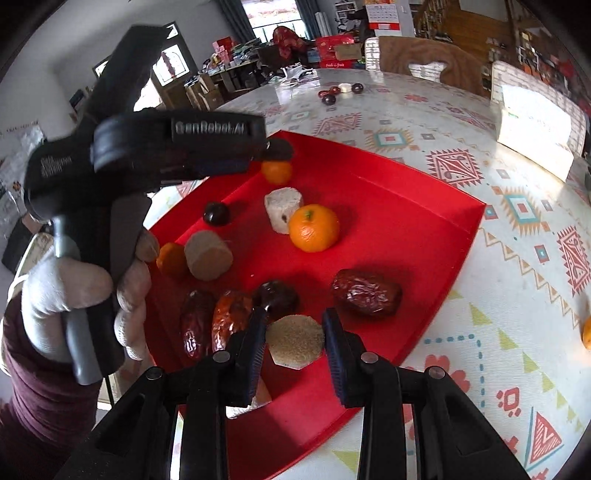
Seen from the camera, the point at (x=227, y=262) lies at a depth of 7 inches.
With the point at (x=390, y=154) set to zero depth, the point at (x=282, y=89) sits at 11 inches.
distance from the point at (x=287, y=251) to the point at (x=227, y=262) is roughly 2 inches
The point at (x=251, y=257) lies at a distance from the point at (x=154, y=126) of about 5 inches.
The point at (x=282, y=89) and the point at (x=390, y=154) are 19 inches apart.
From the viewpoint of this photo, the point at (x=386, y=300) is 4 inches away.
Weighing the point at (x=287, y=251) against the point at (x=154, y=126) for camera distance, the nearer is the point at (x=154, y=126).
